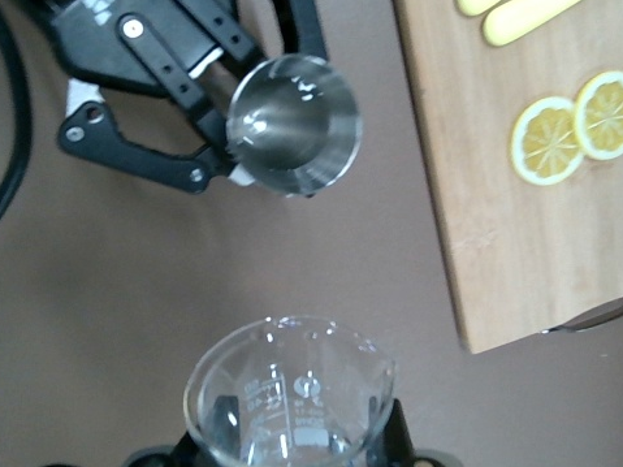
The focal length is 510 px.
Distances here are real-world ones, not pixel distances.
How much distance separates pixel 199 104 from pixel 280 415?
11.4cm

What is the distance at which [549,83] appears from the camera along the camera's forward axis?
0.321 m

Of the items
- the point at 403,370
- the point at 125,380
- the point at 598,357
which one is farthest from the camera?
the point at 598,357

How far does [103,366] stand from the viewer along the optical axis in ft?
1.163

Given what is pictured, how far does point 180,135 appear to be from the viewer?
316mm

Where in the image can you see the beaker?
[291, 402]

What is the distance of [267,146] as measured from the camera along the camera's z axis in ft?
0.616

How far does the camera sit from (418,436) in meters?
0.415

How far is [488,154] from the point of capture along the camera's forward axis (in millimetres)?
330

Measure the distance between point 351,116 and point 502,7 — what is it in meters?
0.174

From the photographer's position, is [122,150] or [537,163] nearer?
[122,150]

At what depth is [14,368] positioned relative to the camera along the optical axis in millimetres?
346

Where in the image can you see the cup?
(295, 126)

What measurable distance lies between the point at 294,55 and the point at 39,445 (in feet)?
1.124

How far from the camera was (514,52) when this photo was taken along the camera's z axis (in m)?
0.312

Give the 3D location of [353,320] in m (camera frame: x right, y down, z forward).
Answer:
(0.031, 0.065, 0.372)

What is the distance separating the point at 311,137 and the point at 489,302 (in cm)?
23.7

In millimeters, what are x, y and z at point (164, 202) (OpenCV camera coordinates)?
(-93, -20, 327)

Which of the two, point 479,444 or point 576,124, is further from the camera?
point 479,444
